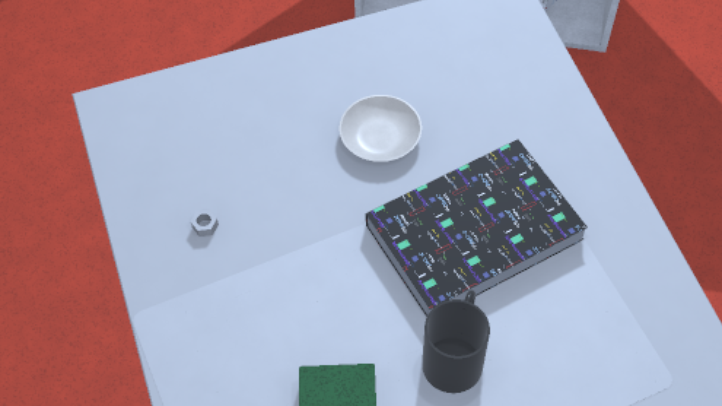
Query: The bowl at (379, 127) is how far from the camera?
Result: The bowl at (379, 127) sits about 1.58 m away.
Query: Give me the range from the camera to the sponge at (337, 393).
Result: Around 1.32 m.
Query: How far from the camera would you say pixel (486, 257) is?
Result: Looks like 1.42 m.
Query: How far is the mug at (455, 338) from where the picture was taken?
Result: Depth: 1.39 m.
Query: Please compute the straight-line distance between pixel (412, 227) and the book at (474, 227).
Result: I get 0.09 m.
